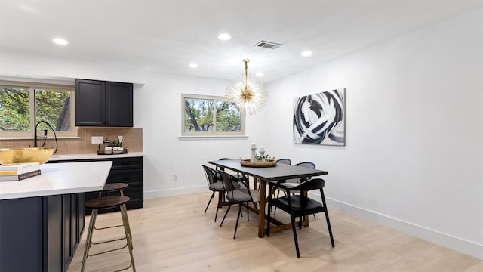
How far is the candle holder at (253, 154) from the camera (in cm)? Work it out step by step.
Edge pixels: (253, 147), (252, 161)
Real size ≈ 21.9 cm
Apparent size = sqrt((253 - 252)^2 + (161 - 147)^2) = 14 px
Focal length ≈ 240 px
Distance = focal length * real size / apparent size = 240 * 21.9 / 14 = 375.4 cm
